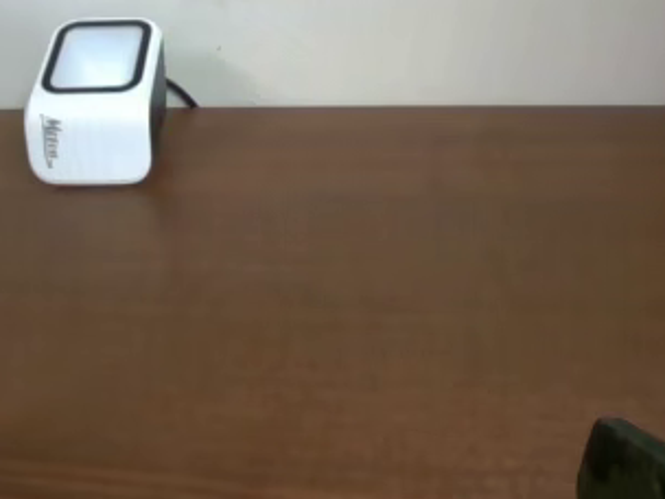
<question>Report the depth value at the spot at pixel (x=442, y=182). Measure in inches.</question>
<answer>19.9 inches</answer>
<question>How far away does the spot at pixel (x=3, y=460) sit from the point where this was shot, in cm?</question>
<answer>29.6 centimetres</answer>
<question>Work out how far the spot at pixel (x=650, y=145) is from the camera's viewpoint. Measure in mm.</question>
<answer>558 millimetres</answer>
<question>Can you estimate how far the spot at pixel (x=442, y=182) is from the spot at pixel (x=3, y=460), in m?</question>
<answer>0.331 metres</answer>
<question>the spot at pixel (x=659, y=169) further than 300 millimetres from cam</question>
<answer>Yes</answer>
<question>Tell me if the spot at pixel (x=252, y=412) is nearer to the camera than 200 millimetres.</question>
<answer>No</answer>
